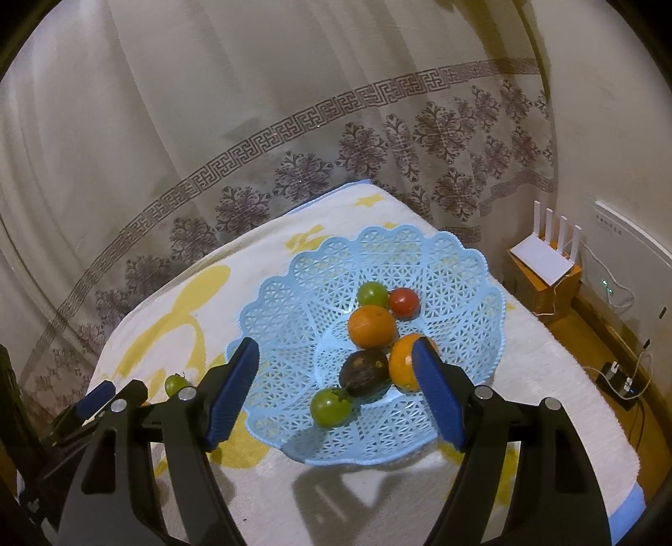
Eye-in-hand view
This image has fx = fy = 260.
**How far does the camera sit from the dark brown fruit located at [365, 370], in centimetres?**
17.1 centimetres

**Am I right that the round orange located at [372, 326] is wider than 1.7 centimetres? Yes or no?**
yes

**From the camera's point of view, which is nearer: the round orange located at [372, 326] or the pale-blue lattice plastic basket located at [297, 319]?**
the round orange

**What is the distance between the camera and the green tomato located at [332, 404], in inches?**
6.1 inches

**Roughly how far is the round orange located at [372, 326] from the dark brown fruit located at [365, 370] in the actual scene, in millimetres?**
35 millimetres

